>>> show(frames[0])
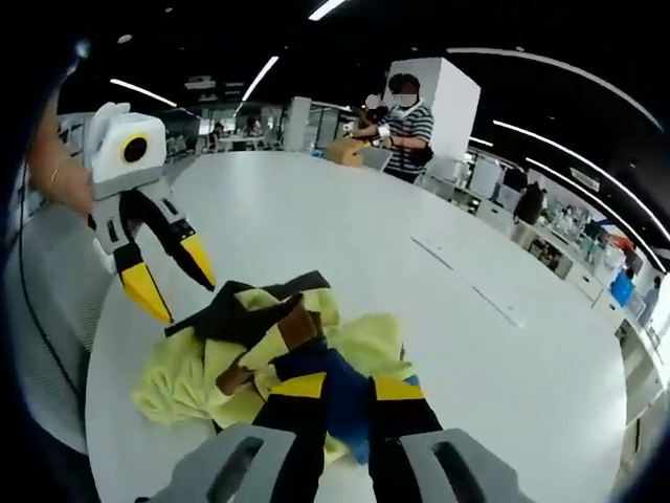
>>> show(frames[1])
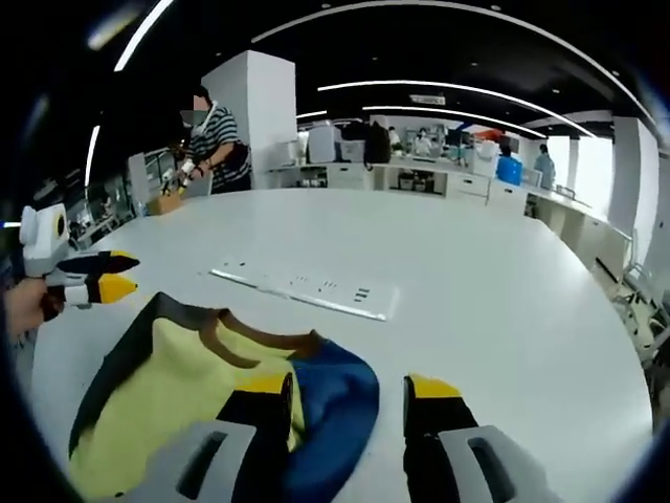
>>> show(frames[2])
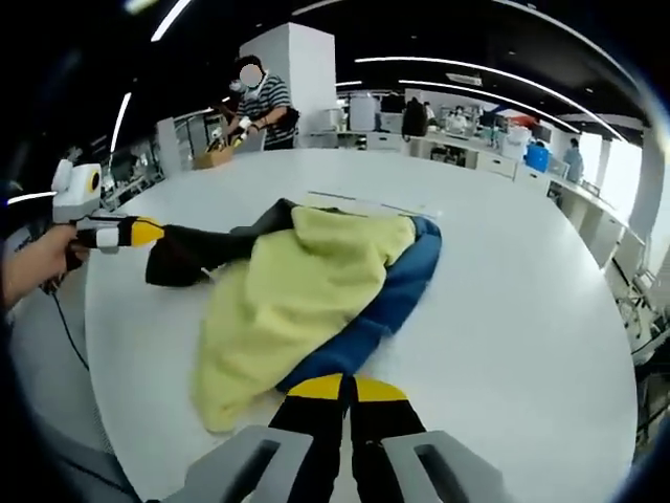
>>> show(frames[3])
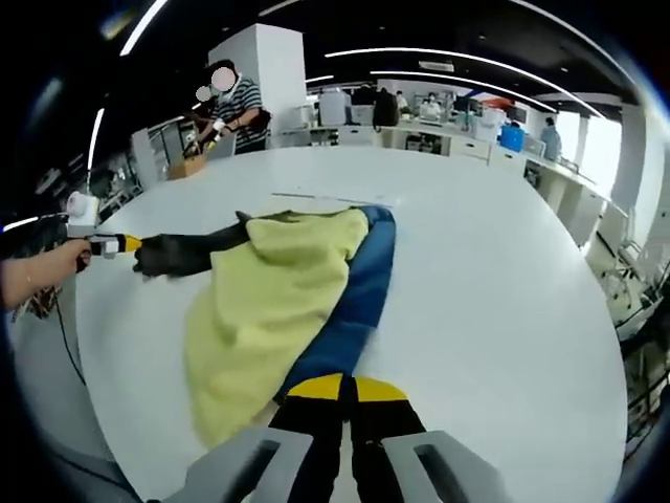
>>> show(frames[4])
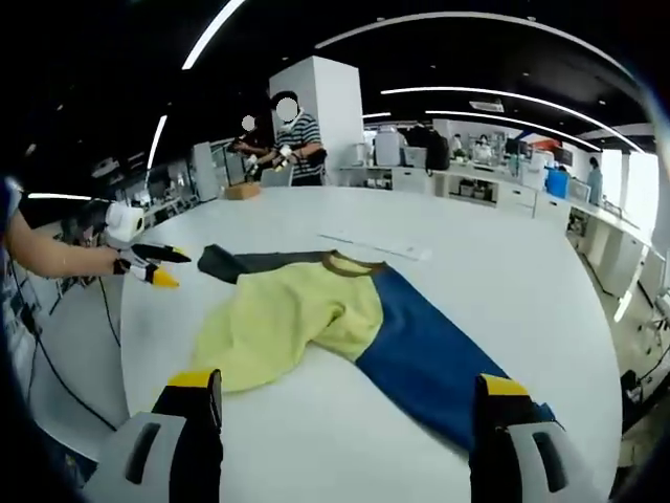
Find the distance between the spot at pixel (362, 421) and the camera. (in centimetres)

~17.8 cm

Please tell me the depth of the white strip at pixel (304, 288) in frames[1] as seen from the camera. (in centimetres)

~27.8 cm

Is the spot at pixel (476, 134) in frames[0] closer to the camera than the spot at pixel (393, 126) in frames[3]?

no

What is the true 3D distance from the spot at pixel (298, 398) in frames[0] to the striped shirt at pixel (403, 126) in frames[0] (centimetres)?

~165.2 cm

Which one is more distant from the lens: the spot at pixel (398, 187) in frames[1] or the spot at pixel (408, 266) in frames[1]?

the spot at pixel (398, 187) in frames[1]

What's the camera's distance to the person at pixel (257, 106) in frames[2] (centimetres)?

~115.8 cm

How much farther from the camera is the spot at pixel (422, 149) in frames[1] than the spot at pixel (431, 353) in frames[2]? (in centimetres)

443.1 cm

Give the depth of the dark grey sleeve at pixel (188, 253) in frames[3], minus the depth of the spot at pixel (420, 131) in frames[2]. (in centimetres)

-150.8 cm

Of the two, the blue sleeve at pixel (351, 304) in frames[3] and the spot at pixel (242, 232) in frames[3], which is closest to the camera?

the blue sleeve at pixel (351, 304) in frames[3]

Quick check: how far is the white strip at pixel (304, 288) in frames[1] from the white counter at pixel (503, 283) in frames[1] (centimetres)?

~28.5 cm

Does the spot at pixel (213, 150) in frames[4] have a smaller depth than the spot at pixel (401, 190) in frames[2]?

no

